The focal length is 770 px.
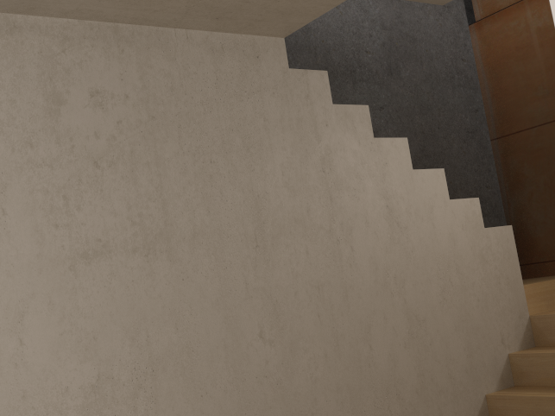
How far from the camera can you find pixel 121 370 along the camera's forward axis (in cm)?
304

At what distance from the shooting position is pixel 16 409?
2787mm

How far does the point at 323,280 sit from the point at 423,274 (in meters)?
0.69

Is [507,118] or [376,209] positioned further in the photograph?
[507,118]

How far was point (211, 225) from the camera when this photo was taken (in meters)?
3.40

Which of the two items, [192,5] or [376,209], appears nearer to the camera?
[192,5]

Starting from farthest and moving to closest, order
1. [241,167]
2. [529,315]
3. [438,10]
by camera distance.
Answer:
[438,10] > [529,315] > [241,167]

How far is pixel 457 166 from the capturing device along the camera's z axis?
18.5ft

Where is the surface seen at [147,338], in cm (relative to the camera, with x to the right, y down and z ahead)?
(-53, 53, 313)

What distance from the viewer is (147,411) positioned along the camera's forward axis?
10.1 ft

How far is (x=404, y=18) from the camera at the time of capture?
5.60 meters

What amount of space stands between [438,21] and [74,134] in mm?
3584

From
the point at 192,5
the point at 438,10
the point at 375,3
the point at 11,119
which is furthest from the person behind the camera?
the point at 438,10

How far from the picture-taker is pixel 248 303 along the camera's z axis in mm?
3442

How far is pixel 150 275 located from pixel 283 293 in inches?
26.8

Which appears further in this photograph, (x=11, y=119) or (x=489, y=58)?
(x=489, y=58)

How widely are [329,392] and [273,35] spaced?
175cm

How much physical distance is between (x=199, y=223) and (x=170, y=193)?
0.61 ft

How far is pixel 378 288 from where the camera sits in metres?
3.91

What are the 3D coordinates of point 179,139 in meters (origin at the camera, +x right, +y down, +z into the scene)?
(-0.44, -0.31, 3.38)

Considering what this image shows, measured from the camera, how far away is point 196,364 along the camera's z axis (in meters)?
3.24

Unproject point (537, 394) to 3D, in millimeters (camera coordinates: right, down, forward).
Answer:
(1334, 959, 4000)

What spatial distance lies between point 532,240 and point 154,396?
3.53 m
